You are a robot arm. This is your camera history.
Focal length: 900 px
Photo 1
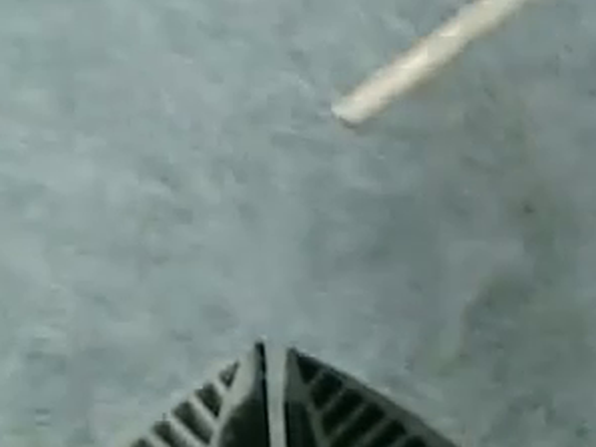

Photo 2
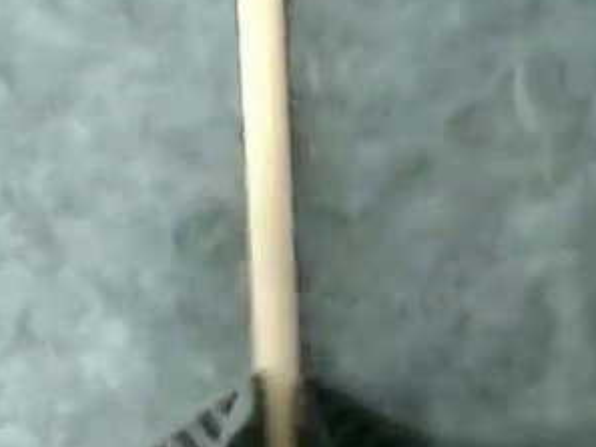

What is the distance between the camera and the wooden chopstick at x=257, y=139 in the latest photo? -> The distance between the lens and the wooden chopstick at x=257, y=139 in the latest photo is 11.6 cm.
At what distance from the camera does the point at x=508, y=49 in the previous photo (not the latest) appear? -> The distance from the camera to the point at x=508, y=49 in the previous photo (not the latest) is 28.9 cm.
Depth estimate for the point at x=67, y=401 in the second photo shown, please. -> The point at x=67, y=401 in the second photo shown is at a depth of 13.0 cm.
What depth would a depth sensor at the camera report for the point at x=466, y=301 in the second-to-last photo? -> The range from the camera to the point at x=466, y=301 in the second-to-last photo is 26.5 cm.
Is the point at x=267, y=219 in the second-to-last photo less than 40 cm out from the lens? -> yes
